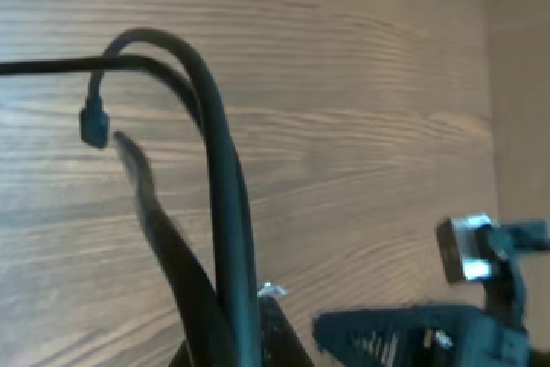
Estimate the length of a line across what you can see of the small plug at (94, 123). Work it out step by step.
Actual size ≈ 3.5 cm
Edges: (94, 99), (94, 146)
Size in pixels = 146 - 99 = 47 px
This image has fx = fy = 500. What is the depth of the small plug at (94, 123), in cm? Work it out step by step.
Depth = focal length · actual size / size in pixels = 500 · 3.5 / 47 = 37.2 cm
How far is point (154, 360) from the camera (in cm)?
38.6
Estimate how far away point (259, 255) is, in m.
0.473
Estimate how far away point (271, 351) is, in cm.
6.9
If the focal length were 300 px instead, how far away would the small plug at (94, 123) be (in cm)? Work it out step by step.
Depth = focal length · actual size / size in pixels = 300 · 3.5 / 47 = 22.3 cm
